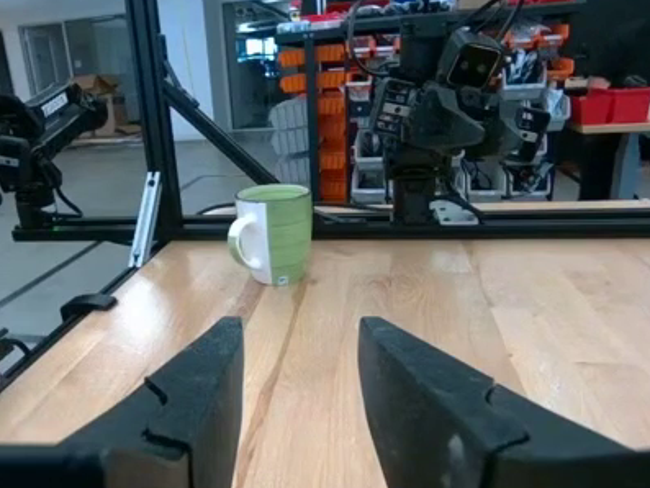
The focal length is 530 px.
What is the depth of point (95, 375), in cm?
46.1
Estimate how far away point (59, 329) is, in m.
0.55
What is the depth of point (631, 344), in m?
0.44
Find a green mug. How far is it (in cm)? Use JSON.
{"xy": [269, 236], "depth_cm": 57.9}
